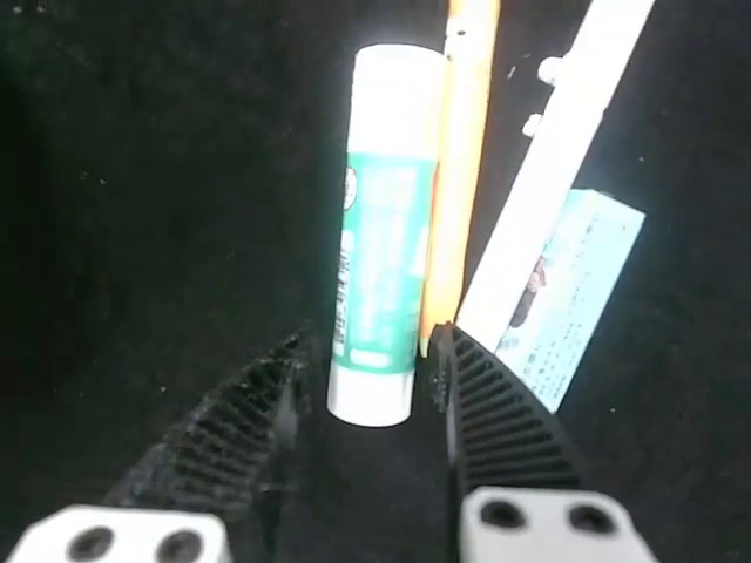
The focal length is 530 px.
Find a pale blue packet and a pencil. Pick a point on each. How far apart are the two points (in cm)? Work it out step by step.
Pale blue packet: at (574, 293), depth: about 12.2 cm
Pencil: at (464, 140), depth: about 12.2 cm
Difference across the image: about 4.3 cm
Depth difference = 12.2 - 12.2 = 0.0 cm
Distance = sqrt(difference across the image^2 + depth difference^2) = sqrt(4.3^2 + 0.0^2) = 4.3 cm
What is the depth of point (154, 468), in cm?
8.8
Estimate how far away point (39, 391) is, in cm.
13.6
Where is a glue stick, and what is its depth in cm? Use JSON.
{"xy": [383, 236], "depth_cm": 11.9}
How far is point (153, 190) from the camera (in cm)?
12.8
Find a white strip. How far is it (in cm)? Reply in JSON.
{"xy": [562, 151], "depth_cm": 12.0}
